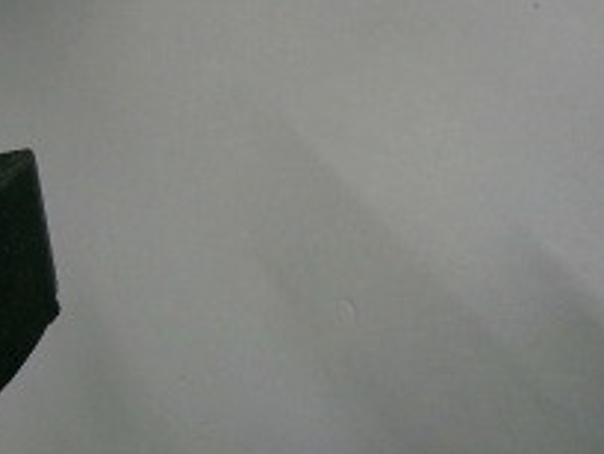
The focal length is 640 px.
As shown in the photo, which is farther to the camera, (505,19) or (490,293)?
(505,19)

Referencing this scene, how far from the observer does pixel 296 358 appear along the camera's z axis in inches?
5.38

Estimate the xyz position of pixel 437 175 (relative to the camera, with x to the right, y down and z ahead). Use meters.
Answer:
(0.031, -0.012, 0.145)

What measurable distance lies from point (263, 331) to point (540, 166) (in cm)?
7.1

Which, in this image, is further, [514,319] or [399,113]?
[399,113]

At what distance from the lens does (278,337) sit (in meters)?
0.14

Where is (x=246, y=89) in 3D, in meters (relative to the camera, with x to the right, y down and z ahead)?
(-0.015, -0.037, 0.169)

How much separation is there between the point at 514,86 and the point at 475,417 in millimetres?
76

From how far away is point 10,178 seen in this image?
0.07 meters

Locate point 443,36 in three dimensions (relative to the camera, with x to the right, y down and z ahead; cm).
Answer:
(3.6, -4.9, 16.0)

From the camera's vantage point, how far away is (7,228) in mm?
74

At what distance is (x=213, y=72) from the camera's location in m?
0.17

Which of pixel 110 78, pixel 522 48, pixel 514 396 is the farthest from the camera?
pixel 110 78

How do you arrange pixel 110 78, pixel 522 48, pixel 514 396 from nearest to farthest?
1. pixel 514 396
2. pixel 522 48
3. pixel 110 78

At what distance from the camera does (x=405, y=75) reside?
15.8 cm

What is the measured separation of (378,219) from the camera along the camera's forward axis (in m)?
0.14

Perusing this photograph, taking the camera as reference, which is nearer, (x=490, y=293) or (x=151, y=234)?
(x=490, y=293)

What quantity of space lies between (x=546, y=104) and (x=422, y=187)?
0.04 metres

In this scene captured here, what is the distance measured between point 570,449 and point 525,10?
10.4cm

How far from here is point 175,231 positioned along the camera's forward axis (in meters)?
0.16

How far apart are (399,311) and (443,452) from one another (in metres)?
0.03

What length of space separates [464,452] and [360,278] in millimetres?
40

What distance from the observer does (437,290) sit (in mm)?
135
